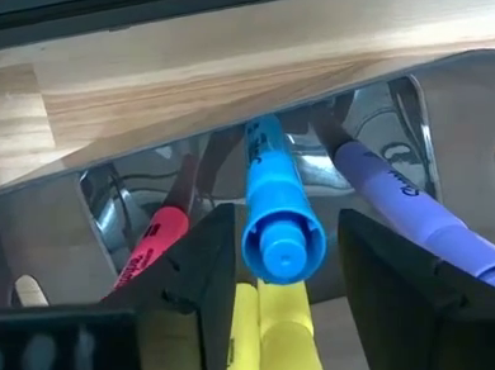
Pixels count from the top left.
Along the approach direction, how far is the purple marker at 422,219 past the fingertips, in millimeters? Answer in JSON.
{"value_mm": 9}

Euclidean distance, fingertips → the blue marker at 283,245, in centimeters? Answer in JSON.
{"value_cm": 3}

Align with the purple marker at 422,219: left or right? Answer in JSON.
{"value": "right"}

